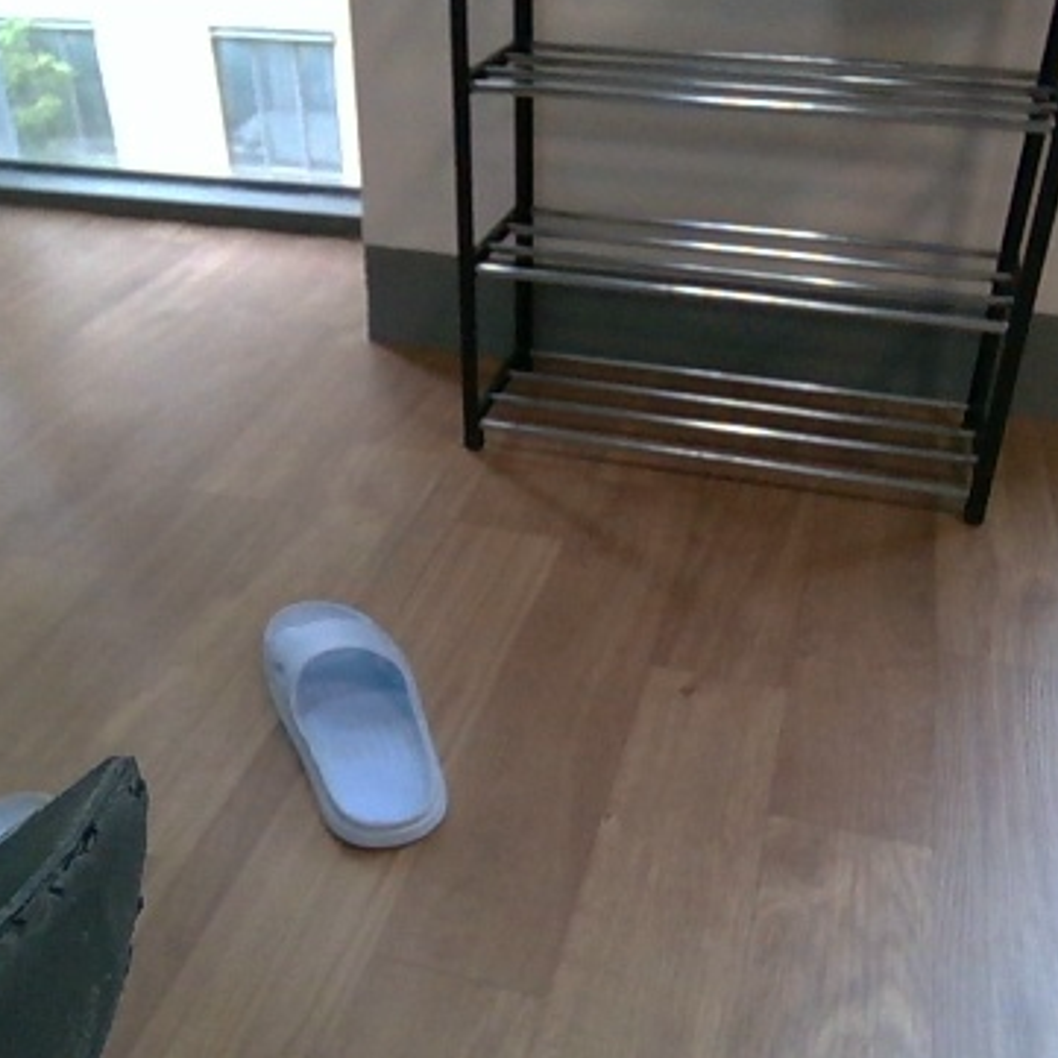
Input: What's the actual width across the pale blue-white slide slipper at x=341, y=681?
Output: Just about 95 mm.
